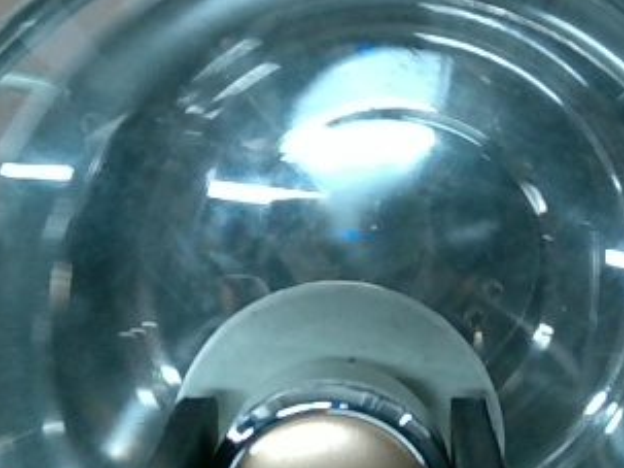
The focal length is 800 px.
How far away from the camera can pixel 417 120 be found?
23.9 centimetres

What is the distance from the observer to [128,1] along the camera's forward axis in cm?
19.9

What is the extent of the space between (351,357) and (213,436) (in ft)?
0.10

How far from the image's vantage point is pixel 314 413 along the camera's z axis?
14.9 centimetres

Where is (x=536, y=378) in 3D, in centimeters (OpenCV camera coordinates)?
(6.7, 4.3, 24.0)

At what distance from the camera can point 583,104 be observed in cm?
20.8

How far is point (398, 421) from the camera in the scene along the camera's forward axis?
14.8 cm

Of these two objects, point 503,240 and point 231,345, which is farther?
point 503,240

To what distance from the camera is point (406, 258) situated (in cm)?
25.4

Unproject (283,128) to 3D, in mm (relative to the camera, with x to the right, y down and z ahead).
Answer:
(-9, -32, 244)

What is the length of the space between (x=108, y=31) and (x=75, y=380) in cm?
10.4

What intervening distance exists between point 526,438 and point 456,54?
11.3cm

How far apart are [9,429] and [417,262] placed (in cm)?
12.6

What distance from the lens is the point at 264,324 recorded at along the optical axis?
0.565ft

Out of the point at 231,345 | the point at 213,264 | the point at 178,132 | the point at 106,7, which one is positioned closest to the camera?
the point at 231,345

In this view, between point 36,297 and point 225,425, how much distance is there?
0.334ft

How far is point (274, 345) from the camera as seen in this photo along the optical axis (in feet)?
0.55

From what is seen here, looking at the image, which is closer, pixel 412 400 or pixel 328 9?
pixel 412 400

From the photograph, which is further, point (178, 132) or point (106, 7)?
point (178, 132)

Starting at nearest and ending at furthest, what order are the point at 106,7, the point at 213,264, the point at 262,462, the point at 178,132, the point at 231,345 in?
the point at 262,462
the point at 231,345
the point at 106,7
the point at 178,132
the point at 213,264

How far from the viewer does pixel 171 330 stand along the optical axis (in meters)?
0.26

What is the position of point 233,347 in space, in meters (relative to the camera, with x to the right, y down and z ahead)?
(-0.016, 0.023, 0.171)
